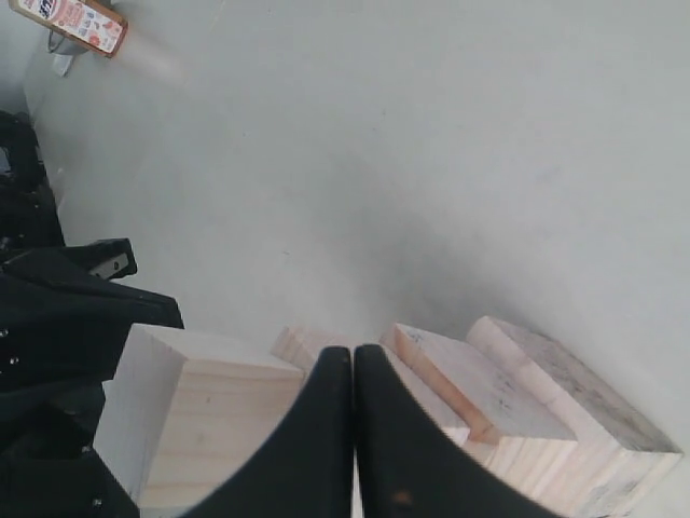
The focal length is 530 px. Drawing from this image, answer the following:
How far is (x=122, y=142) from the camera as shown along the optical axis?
90.9 cm

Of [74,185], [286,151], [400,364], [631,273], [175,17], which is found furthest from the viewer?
[74,185]

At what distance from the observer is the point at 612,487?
0.208 meters

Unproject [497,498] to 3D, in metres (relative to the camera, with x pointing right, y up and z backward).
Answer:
(0.018, -0.031, -0.063)

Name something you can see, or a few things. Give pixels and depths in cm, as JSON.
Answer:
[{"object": "smallest cube", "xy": [205, 421], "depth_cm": 14.1}, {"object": "small printed box", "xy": [76, 22], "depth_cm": 103.4}]

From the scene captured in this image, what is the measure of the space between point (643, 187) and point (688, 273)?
0.053m

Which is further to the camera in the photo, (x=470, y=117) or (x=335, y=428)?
(x=470, y=117)

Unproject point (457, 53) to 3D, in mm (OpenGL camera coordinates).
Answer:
(89, 144, -415)

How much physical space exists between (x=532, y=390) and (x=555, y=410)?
0.012 meters

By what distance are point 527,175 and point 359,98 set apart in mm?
198

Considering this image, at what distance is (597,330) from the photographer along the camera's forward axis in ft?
0.938

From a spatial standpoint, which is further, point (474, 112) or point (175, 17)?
point (175, 17)

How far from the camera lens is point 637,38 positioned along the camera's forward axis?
0.316 m

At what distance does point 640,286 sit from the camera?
27.7cm

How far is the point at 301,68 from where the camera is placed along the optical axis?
57.0 cm

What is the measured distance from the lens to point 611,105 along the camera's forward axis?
316mm

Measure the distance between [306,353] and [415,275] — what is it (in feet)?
0.746

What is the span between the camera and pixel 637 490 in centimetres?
23.5
